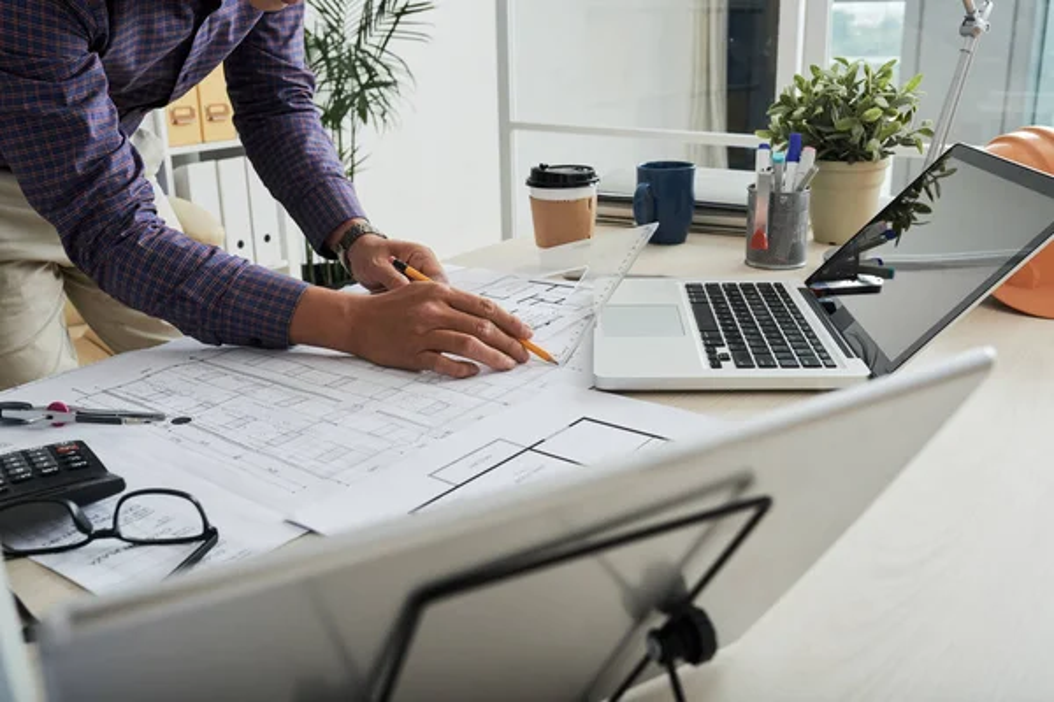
The laptop keyboard at <754, 327> lies at roughly four feet from the camera.
The yellow pencil at <427, 279> lies at roughly four feet from the camera.
The eyeglass lens at <158, 518> lies at roughly three feet from the camera.
